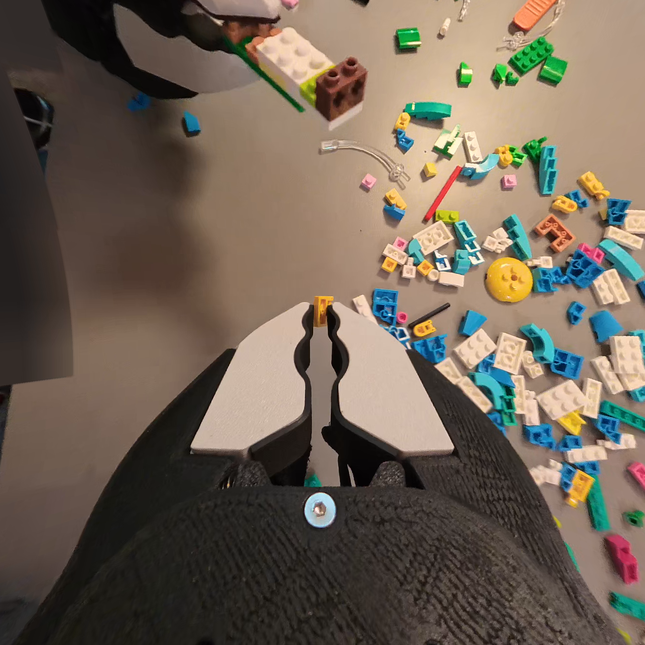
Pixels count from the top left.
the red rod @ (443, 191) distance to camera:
192 mm
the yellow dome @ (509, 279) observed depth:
184 mm
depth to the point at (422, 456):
62 mm
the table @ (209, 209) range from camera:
192 mm
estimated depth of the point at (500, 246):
187 mm
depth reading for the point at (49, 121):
198 mm
